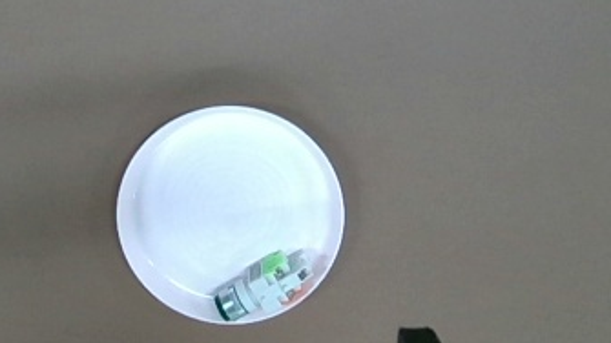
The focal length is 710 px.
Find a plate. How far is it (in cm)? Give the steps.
Pixel: (228, 185)
Endpoints: (117, 215), (343, 215)
Size in pixels = 343 - 117 = 226 px
Actual size: about 18.5 cm
Depth = focal length * actual size / size in pixels = 710 * 18.5 / 226 = 58.1 cm
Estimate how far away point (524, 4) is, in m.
0.560
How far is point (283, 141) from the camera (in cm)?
57.5
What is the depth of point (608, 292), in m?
0.595
